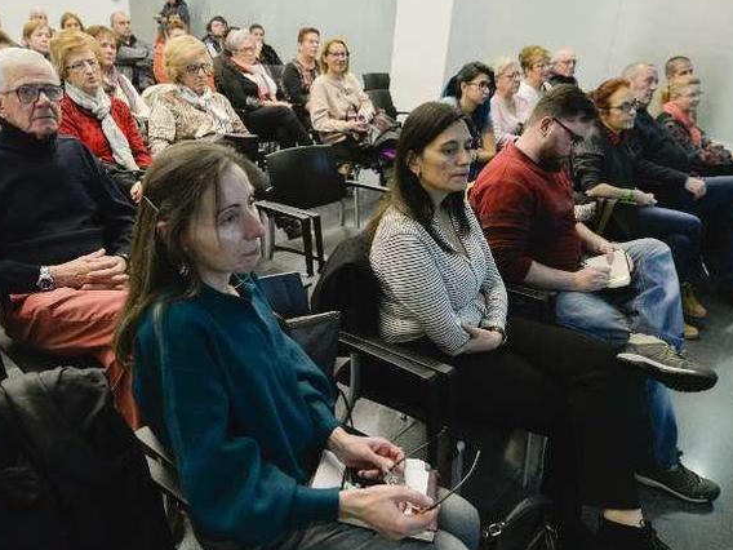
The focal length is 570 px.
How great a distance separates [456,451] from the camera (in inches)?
65.1

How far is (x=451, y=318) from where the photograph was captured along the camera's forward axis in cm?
163

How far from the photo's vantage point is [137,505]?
0.99 meters

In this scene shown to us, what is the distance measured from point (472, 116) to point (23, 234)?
9.78ft

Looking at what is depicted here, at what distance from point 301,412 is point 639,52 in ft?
18.5

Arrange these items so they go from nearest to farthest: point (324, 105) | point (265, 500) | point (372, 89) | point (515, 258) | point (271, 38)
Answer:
point (265, 500) < point (515, 258) < point (324, 105) < point (372, 89) < point (271, 38)

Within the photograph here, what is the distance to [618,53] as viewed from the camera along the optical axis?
5551mm

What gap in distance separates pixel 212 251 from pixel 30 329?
101cm

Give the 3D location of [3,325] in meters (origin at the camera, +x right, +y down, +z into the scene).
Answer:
(-1.16, 0.16, 1.77)

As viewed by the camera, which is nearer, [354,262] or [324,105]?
[354,262]

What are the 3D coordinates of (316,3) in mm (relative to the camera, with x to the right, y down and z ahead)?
(-689, -3756, 7700)

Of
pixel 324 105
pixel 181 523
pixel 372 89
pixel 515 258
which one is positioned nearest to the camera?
pixel 181 523

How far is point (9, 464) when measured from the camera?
886 millimetres

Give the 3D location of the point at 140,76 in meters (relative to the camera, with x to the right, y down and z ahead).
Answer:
(-2.84, -2.49, 6.95)

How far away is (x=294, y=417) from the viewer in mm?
1163

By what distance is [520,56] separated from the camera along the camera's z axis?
16.1ft

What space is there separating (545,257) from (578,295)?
0.18 m

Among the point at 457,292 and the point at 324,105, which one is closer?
the point at 457,292

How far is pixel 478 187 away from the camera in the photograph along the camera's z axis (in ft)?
7.14

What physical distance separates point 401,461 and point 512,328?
87 cm

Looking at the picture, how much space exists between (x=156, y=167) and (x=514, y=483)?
5.14 ft

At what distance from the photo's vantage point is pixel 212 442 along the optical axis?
96cm

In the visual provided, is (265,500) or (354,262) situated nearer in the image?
(265,500)
